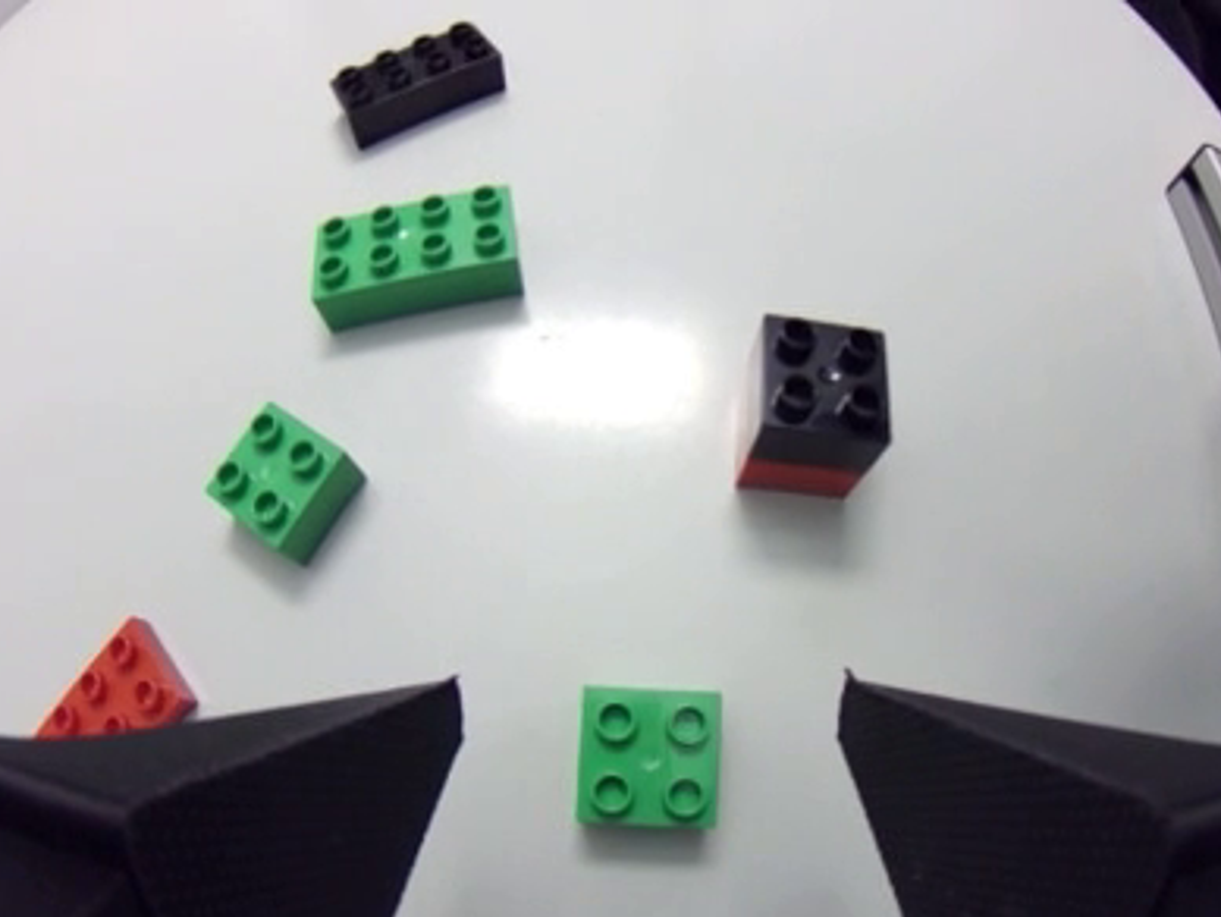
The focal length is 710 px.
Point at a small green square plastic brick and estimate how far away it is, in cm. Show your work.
Pixel: (651, 758)
Edge pixels: (580, 754), (721, 760)
Apparent span = √((721 − 580)² + (760 − 754)²) = 141 px
Actual span ≈ 3.2 cm
Depth = focal length × actual span ÷ apparent span = 710 × 3.2 ÷ 141 = 16.1 cm
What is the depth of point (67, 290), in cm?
21.1
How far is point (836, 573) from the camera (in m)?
0.186
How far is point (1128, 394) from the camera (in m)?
0.211
